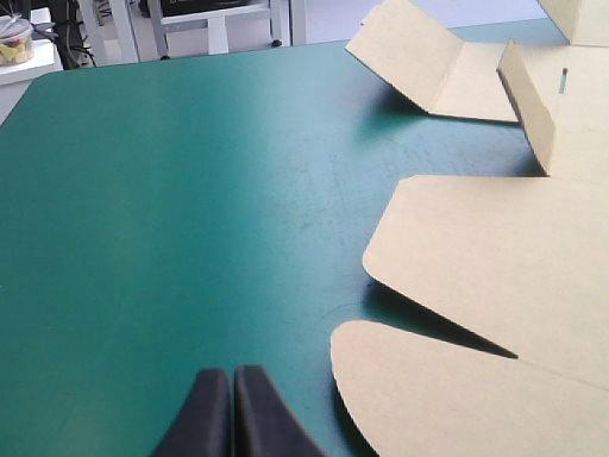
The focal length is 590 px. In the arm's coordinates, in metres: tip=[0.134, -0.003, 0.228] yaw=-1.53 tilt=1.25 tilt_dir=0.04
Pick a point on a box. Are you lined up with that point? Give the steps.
Box: pixel (503, 298)
Going straight down, the gripper lands: below the picture
Error right in the picture ~ 0.170 m
Error up in the picture ~ 0.187 m
Picture right, in the arm's axes = (cos(yaw), sin(yaw)) = (cos(-1.53), sin(-1.53)) = (0.041, -0.999)
Picture up, in the arm's axes = (-sin(yaw), cos(yaw)) = (0.999, 0.041)
Move = error right * picture right + error up * picture up = 0.170 * (0.041, -0.999) + 0.187 * (0.999, 0.041) = (0.194, -0.162) m
Goal = tip + move = (0.134, -0.003) + (0.194, -0.162) = (0.328, -0.165) m
Length of the move = sqrt(0.194**2 + (-0.162)**2) = 0.253 m
Lined up (within 0.02 m)? 0.253 >= 0.02, so no
